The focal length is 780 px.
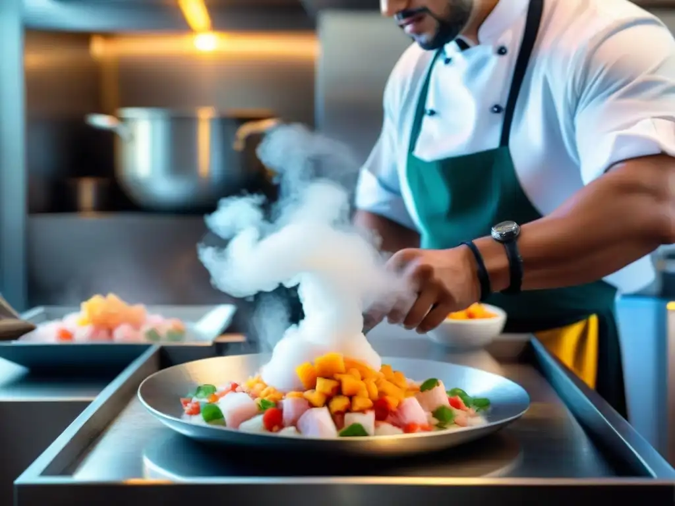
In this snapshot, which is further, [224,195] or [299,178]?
[224,195]

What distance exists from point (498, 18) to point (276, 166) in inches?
23.1

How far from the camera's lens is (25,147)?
2.77 meters

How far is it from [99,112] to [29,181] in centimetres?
52

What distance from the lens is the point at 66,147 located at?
3045mm

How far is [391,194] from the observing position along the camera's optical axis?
2070 millimetres

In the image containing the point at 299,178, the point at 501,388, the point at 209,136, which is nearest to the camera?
the point at 501,388

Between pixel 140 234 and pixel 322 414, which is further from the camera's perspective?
pixel 140 234

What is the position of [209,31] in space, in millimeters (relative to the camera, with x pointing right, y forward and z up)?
(-487, 2957, 840)

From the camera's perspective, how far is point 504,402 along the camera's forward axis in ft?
3.51

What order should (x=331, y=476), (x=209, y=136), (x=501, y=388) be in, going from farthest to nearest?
(x=209, y=136)
(x=501, y=388)
(x=331, y=476)

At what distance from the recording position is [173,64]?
125 inches

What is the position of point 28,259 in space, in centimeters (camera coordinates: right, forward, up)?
(-111, 281, -2)

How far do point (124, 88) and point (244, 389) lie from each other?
7.91 feet

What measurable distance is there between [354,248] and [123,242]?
1892mm

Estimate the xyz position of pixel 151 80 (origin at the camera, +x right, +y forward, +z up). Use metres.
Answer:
(-0.76, 3.18, 0.70)

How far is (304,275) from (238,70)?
7.35 ft

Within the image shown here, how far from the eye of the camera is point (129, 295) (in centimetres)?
286

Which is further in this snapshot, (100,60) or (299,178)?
(100,60)

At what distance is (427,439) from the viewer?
2.79 feet

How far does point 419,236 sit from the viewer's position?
2176 mm

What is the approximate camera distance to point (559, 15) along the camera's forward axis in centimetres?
165

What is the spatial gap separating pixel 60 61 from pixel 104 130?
349mm
